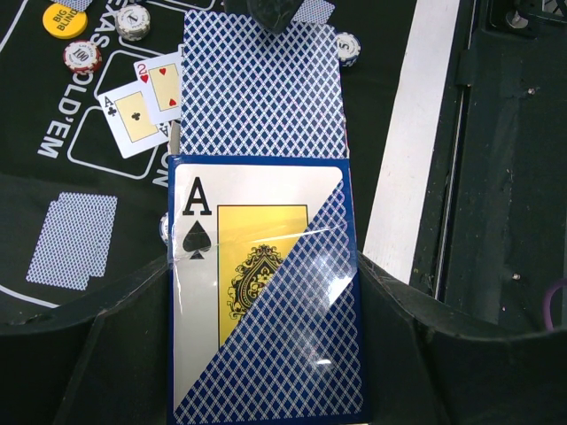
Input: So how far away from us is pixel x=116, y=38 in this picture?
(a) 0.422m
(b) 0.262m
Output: a
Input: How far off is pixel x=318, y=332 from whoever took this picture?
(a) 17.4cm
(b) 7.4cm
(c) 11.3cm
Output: c
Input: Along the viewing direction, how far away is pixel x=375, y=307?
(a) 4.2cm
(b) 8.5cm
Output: b
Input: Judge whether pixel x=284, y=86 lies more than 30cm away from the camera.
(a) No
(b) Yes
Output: a
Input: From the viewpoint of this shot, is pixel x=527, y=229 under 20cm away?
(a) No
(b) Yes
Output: a
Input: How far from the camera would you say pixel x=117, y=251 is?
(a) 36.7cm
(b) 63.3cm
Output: a
